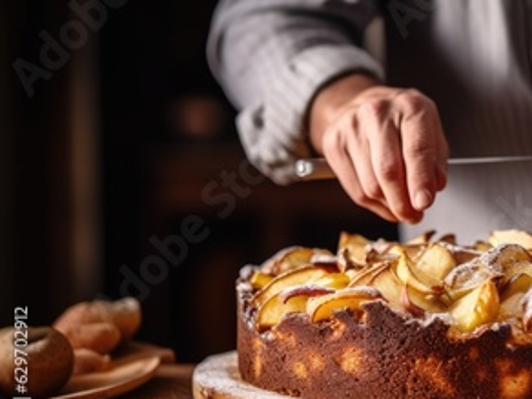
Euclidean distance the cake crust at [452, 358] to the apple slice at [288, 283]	14.3 centimeters
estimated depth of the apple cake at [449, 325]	102.0 centimeters
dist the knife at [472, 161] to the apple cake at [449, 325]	20.3 centimeters
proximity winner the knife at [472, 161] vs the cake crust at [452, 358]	the cake crust
